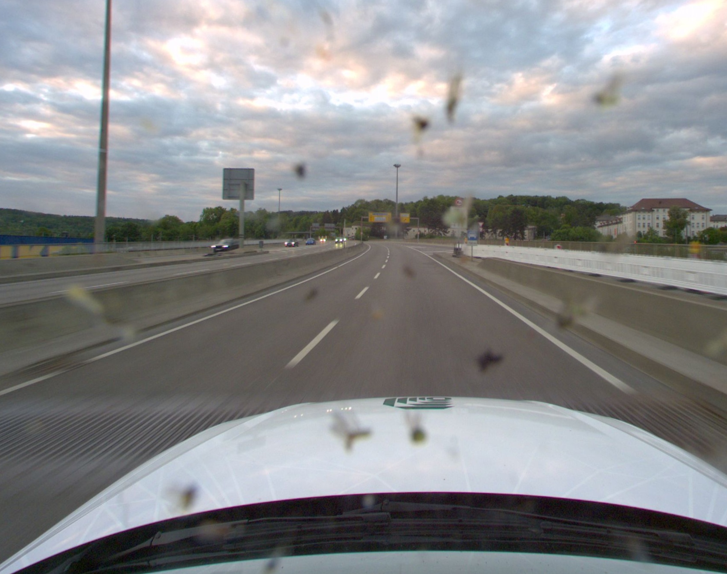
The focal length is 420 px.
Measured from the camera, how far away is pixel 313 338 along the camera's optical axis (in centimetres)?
701

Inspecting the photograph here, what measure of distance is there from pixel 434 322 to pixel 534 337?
1.96 metres

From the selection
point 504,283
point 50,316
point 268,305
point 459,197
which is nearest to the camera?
point 50,316

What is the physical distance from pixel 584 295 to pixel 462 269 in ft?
43.0

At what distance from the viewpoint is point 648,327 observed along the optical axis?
552 cm

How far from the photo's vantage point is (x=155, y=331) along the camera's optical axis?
26.7 feet

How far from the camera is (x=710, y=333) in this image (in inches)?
172

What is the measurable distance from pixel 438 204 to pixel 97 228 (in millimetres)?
33525

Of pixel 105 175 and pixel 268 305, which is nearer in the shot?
pixel 268 305

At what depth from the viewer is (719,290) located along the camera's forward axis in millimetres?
11175

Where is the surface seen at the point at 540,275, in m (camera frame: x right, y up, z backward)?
(4.70, 0.28, -10.54)

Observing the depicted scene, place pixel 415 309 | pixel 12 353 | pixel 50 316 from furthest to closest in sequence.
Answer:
pixel 415 309
pixel 50 316
pixel 12 353

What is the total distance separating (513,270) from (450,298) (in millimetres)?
3582

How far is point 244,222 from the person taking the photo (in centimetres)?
4073

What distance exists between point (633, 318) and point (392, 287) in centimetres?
872

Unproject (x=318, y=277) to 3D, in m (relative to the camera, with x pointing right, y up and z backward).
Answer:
(-1.84, 0.43, -18.64)

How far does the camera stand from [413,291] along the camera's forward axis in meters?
12.7

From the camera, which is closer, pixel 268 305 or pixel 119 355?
pixel 119 355

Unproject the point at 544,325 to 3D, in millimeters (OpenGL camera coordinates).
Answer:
(3253, -686, -7231)

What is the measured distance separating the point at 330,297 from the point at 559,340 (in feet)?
23.4

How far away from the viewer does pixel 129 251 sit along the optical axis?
46.4m

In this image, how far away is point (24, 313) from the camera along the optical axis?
679 centimetres

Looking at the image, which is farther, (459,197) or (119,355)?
(459,197)
